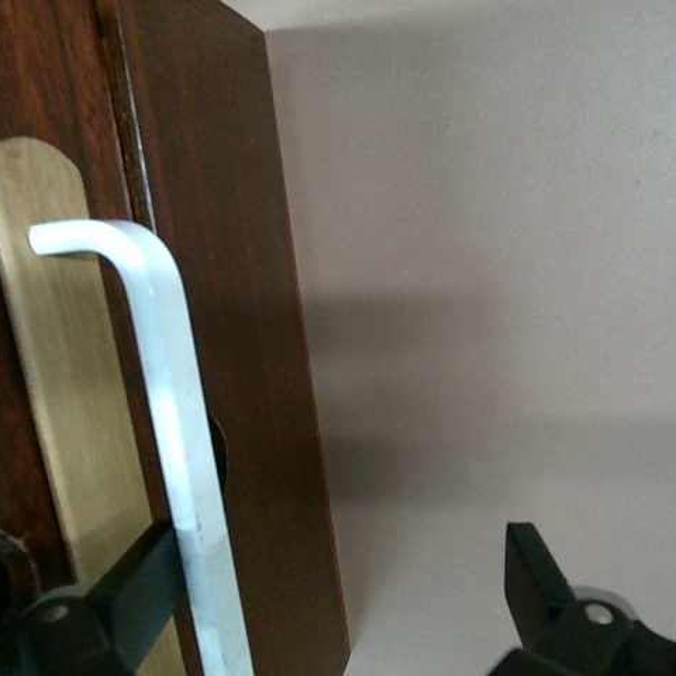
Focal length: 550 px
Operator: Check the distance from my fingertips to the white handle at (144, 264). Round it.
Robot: approx. 10 cm
